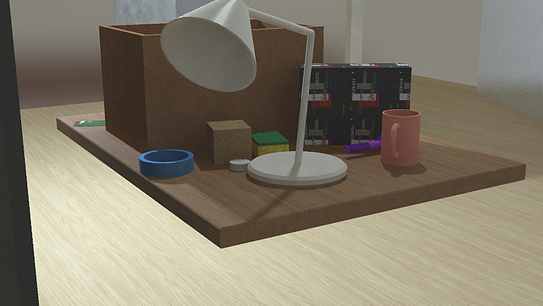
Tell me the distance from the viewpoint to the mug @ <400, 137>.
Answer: approx. 1.20 metres
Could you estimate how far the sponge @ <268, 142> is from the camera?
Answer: approx. 1.25 metres
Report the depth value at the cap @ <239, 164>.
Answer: approx. 1.18 metres
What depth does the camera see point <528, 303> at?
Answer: approx. 2.40 metres
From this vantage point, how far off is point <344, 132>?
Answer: approx. 1.35 metres
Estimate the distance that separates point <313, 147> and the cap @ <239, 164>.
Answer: approx. 0.21 metres
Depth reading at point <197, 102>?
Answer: approx. 1.30 metres
